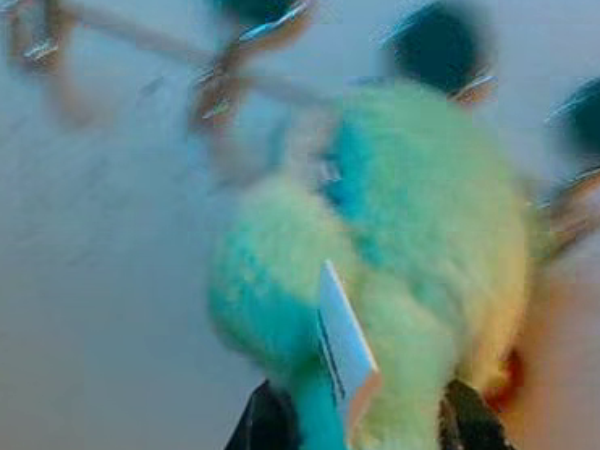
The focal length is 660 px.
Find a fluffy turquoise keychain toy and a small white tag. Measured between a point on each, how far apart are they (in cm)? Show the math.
Fluffy turquoise keychain toy: pixel (380, 293), depth ≈ 8.5 cm
Small white tag: pixel (343, 348), depth ≈ 7.4 cm
Offset in the image plane ≈ 0.9 cm
Depth offset = 8.5 − 7.4 = 1.1 cm
Distance = √(offset in the image plane² + depth offset²) = √(0.9² + 1.1²) = 1.4 cm
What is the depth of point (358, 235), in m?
0.092
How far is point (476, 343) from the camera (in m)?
0.094
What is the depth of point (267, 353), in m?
0.085
